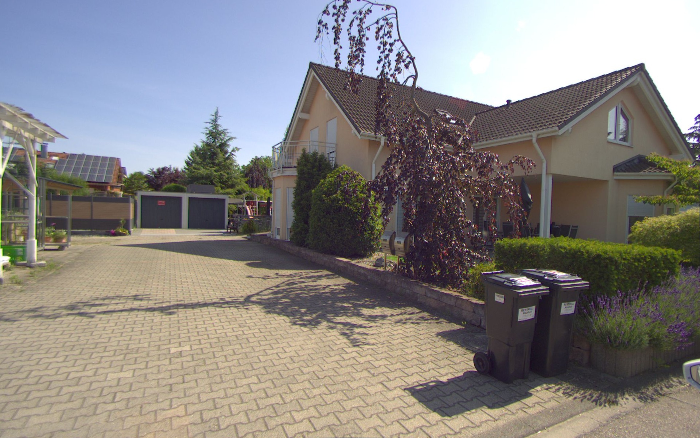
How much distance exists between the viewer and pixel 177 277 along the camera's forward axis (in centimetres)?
717

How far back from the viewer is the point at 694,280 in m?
4.17

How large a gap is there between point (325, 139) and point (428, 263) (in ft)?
28.9

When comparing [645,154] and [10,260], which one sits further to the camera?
[645,154]

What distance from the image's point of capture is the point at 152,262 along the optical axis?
8.67 m

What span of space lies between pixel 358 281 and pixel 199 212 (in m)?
22.5

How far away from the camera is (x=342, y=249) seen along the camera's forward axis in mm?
9981

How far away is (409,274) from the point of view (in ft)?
22.2

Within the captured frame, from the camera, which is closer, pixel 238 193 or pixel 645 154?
pixel 645 154

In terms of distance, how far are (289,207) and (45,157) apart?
4774 cm

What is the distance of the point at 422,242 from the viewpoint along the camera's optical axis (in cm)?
638

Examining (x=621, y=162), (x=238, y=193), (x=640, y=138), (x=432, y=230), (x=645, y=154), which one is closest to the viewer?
(x=432, y=230)

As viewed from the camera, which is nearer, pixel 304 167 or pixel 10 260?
pixel 10 260

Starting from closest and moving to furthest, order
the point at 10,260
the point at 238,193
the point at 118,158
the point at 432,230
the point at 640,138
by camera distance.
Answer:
the point at 432,230 → the point at 10,260 → the point at 640,138 → the point at 238,193 → the point at 118,158

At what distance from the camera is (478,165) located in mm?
6312

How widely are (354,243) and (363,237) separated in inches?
11.7

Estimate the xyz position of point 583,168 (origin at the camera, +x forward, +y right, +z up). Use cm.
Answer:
(1201, 771, 171)

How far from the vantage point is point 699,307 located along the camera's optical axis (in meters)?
3.91

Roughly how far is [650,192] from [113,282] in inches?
570

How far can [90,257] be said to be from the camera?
906 centimetres

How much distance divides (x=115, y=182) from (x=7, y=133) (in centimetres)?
4965

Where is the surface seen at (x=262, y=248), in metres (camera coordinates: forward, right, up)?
(12.83, -3.22, -0.90)

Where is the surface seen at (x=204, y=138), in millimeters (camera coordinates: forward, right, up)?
(35508, -14691, 7845)
